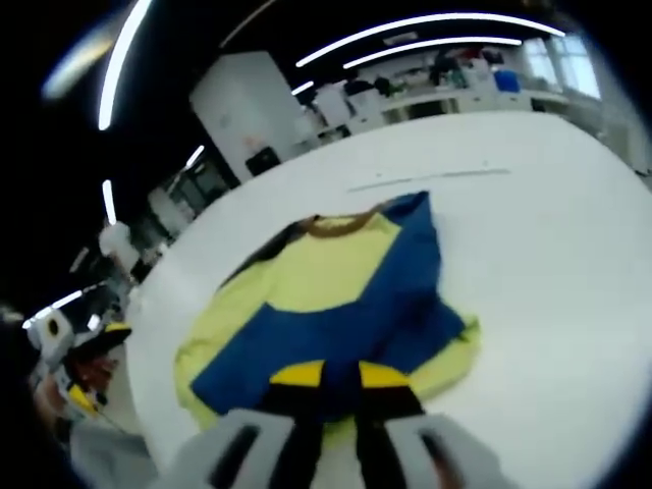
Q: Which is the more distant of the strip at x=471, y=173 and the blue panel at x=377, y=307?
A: The strip sits farther back.
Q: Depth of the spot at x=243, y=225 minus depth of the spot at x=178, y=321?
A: Roughly 208 mm farther from the camera.
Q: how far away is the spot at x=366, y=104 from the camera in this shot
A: About 1738 mm.
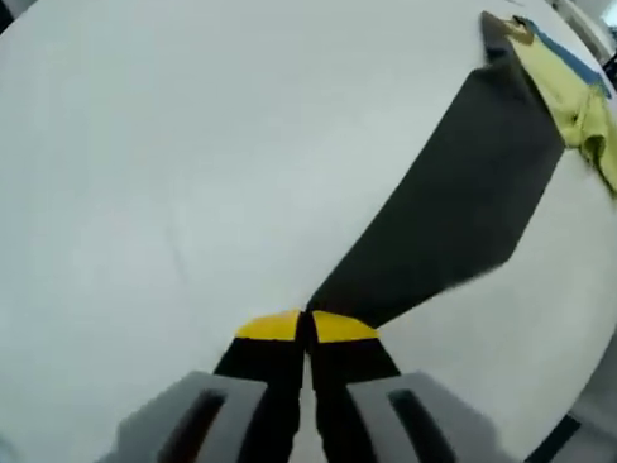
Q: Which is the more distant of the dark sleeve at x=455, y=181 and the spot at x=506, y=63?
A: The spot at x=506, y=63 sits farther back.
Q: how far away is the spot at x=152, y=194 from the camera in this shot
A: About 144 mm.
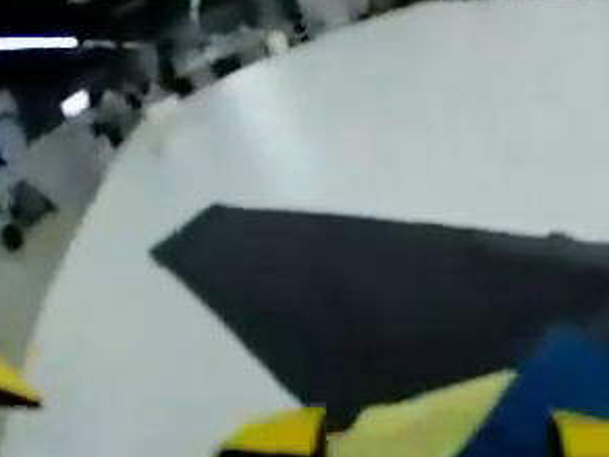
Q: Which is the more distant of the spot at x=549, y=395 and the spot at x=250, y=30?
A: The spot at x=250, y=30 sits farther back.
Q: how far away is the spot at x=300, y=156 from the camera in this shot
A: About 463 mm.
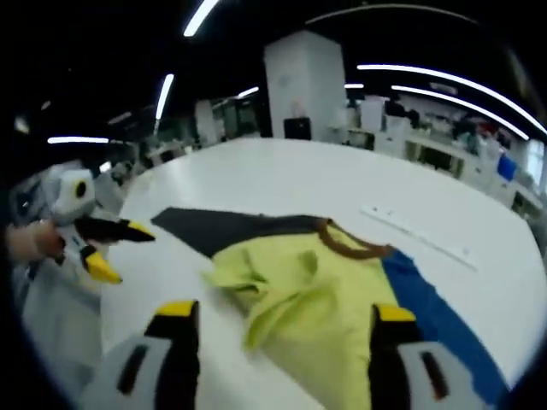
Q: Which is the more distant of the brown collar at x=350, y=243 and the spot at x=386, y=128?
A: The spot at x=386, y=128 sits farther back.
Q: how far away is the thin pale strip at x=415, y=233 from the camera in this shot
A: About 282 mm.
